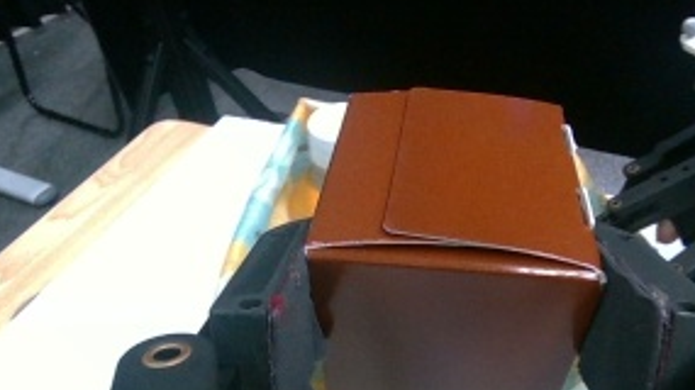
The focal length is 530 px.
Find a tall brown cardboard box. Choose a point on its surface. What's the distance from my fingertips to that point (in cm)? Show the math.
Where the fingertips would meet: at (440, 279), depth ≈ 11.4 cm
Tall brown cardboard box: at (457, 276), depth ≈ 8.6 cm
Ahead = object depth - fingertip depth = 8.6 - 11.4 = -2.8 cm
Right of the fingertips ≈ 0.1 cm
Down from the fingertips ≈ -0.2 cm
Distance = √(ahead² + right² + down²) = √((-2.8)² + 0.1² + (-0.2)²) = 2.8 cm
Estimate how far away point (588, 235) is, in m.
0.090
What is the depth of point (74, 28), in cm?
207.3
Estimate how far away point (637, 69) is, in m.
1.092
